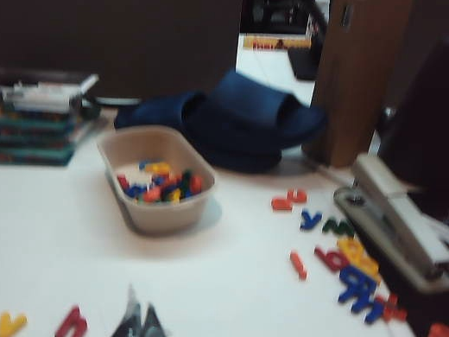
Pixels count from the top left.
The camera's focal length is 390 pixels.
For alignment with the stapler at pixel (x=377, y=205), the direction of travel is right.
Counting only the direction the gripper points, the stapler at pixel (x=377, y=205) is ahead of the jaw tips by 28cm.
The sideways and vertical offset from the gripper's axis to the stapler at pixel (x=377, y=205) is 22cm to the right and 18cm down.
